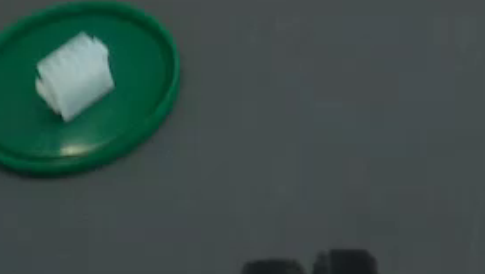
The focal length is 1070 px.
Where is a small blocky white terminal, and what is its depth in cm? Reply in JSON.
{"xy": [74, 78], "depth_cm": 40.9}
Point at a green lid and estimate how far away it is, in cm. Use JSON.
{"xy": [13, 124], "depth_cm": 42.0}
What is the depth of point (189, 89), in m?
0.423
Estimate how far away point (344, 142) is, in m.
0.395
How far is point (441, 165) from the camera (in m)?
0.382
